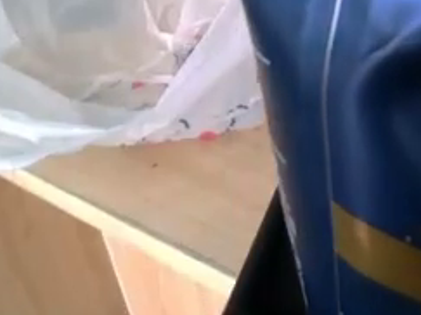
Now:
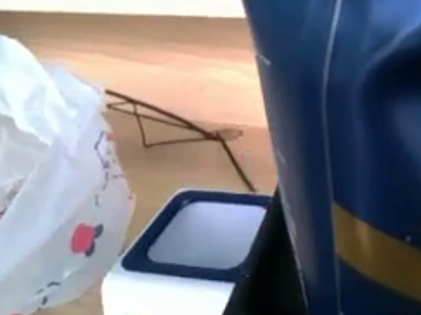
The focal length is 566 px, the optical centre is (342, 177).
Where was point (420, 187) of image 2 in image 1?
on the gripper
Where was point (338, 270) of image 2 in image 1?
on the gripper
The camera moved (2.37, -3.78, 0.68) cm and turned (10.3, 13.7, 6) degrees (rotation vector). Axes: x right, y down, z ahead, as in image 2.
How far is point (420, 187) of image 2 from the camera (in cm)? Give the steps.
Same point in image 1: it moves with the camera, so can't triangulate
Estimated depth ≈ 5.6 cm
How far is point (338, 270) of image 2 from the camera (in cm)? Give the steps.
Same point in image 1: it moves with the camera, so can't triangulate
Estimated depth ≈ 6.2 cm
